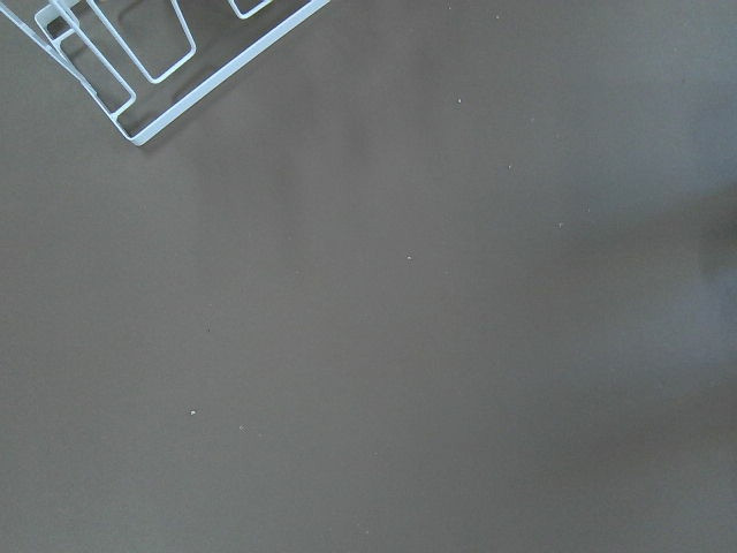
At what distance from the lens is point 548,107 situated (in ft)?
1.371

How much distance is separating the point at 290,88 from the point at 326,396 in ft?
0.782

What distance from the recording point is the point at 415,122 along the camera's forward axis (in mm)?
416

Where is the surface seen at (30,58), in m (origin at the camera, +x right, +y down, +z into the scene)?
(-0.264, -0.173, 0.416)

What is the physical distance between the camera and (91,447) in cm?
39.3

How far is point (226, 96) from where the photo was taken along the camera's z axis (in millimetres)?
415

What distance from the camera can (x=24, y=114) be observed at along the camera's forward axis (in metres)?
0.412

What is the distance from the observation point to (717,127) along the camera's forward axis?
1.373 ft

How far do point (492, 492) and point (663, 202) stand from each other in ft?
0.843

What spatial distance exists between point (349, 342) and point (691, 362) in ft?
0.850

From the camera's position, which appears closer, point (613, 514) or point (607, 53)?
point (613, 514)

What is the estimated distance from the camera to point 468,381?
400mm

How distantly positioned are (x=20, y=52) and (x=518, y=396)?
1.533 ft

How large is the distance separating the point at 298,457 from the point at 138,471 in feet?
0.385

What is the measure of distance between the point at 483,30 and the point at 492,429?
0.308 meters

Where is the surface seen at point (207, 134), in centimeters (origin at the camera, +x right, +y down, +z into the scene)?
(-12.4, -11.2, 41.3)

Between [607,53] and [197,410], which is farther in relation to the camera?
[607,53]

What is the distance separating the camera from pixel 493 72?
16.53 inches

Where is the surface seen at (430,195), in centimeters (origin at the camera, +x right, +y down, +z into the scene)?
(4.7, -6.5, 41.1)

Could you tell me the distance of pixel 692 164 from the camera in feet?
1.365
